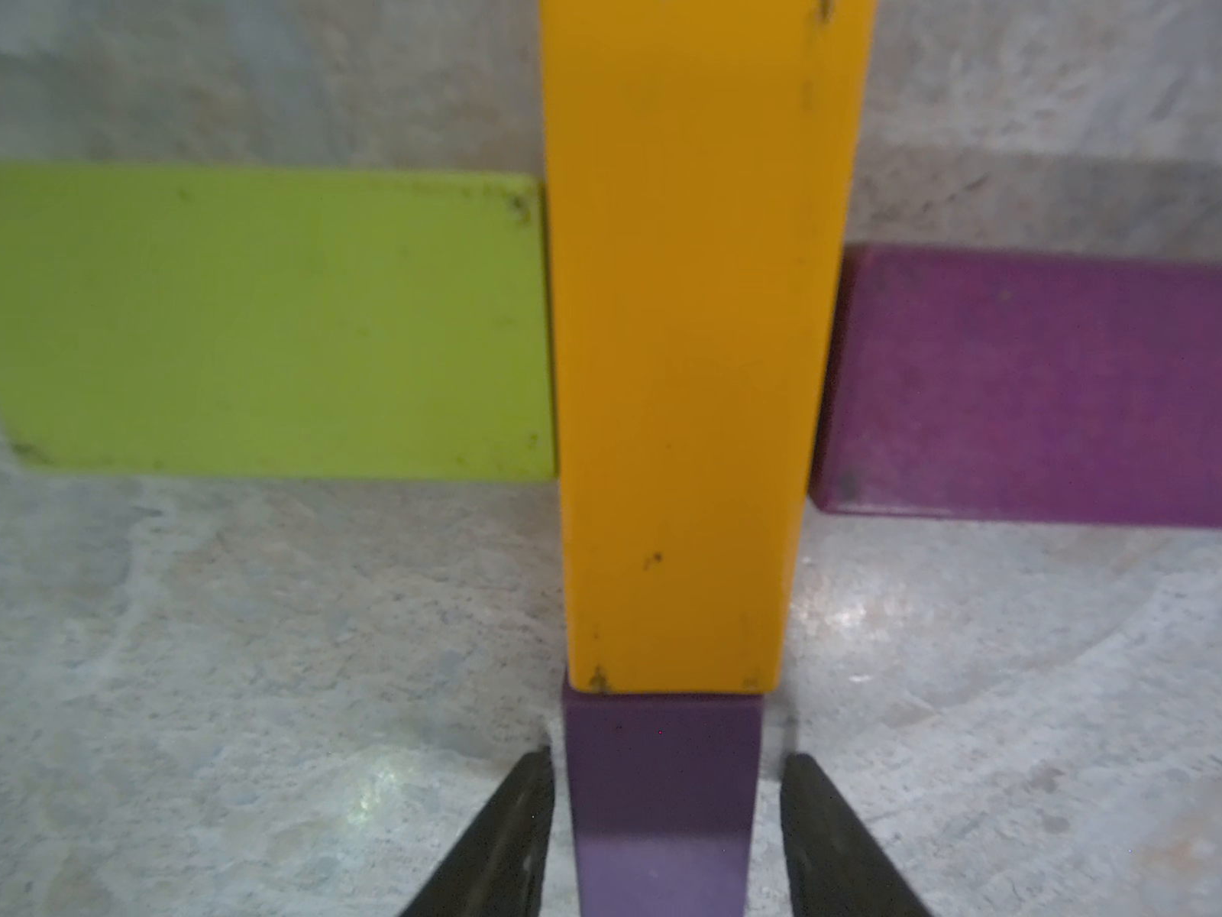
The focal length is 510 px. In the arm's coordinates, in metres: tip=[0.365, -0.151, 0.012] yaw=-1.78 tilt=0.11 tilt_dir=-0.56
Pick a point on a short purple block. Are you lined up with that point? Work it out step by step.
Short purple block: pixel (662, 795)
Where the gripper would land: (669, 772)
Error right in the picture ≈ -0.002 m
Error up in the picture ≈ 0.013 m (as if seen from straight overhead; perspective puts the point's pixel below the landing spot)
Picture right, in the arm's axes = (cos(yaw), sin(yaw)) = (cos(-1.78), sin(-1.78)) = (-0.208, -0.978)
Picture up, in the arm's axes = (-sin(yaw), cos(yaw)) = (0.978, -0.208)
Move = error right × picture right + error up × picture up = -0.002 × (-0.208, -0.978) + 0.013 × (0.978, -0.208) = (0.013, -0.001) m
Target = tip + move = (0.365, -0.151) + (0.013, -0.001) = (0.378, -0.152) m
Length of the move = √(0.013² + (-0.001)²) = 0.013 m
Lined up (within 0.02 m)? 0.013 < 0.02, so yes
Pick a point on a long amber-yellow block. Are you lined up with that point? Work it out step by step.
Long amber-yellow block: pixel (694, 356)
Where the gripper would land: (669, 772)
Error right in the picture ≈ 0.003 m
Error up in the picture ≈ 0.074 m
Picture right, in the arm's axes = (cos(yaw), sin(yaw)) = (cos(-1.78), sin(-1.78)) = (-0.208, -0.978)
Picture up, in the arm's axes = (-sin(yaw), cos(yaw)) = (0.978, -0.208)
Move = error right × picture right + error up × picture up = 0.003 × (-0.208, -0.978) + 0.074 × (0.978, -0.208) = (0.072, -0.018) m
Target = tip + move = (0.365, -0.151) + (0.072, -0.018) = (0.437, -0.169) m
Length of the move = √(0.072² + (-0.018)²) = 0.074 m
Lined up (within 0.02 m)? 0.074 ≥ 0.02, so no
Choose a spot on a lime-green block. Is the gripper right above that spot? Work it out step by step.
Lime-green block: pixel (264, 324)
Where the gripper would land: (669, 772)
Error right in the picture ≈ -0.041 m
Error up in the picture ≈ 0.077 m
Picture right, in the arm's axes = (cos(yaw), sin(yaw)) = (cos(-1.78), sin(-1.78)) = (-0.208, -0.978)
Picture up, in the arm's axes = (-sin(yaw), cos(yaw)) = (0.978, -0.208)
Move = error right × picture right + error up × picture up = -0.041 × (-0.208, -0.978) + 0.077 × (0.978, -0.208) = (0.084, 0.024) m
Target = tip + move = (0.365, -0.151) + (0.084, 0.024) = (0.449, -0.127) m
Length of the move = √(0.084² + 0.024²) = 0.087 m
Lined up (within 0.02 m)? 0.087 ≥ 0.02, so no
